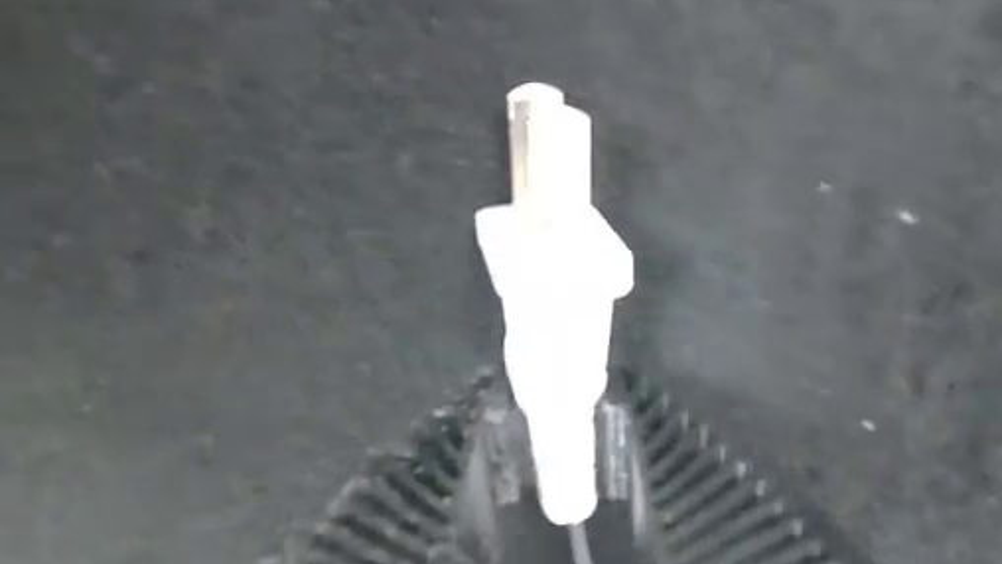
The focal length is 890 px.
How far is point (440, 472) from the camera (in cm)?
10.2
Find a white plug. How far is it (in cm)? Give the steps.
Location: (559, 267)
Edges: (519, 87), (595, 432)
Apparent size = √((595 - 519)² + (432 - 87)²) = 353 px
True size ≈ 4.6 cm
Distance from the camera = focal length · true size / apparent size = 890 · 4.6 / 353 = 11.6 cm
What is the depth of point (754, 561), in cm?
9.0
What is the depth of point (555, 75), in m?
0.108
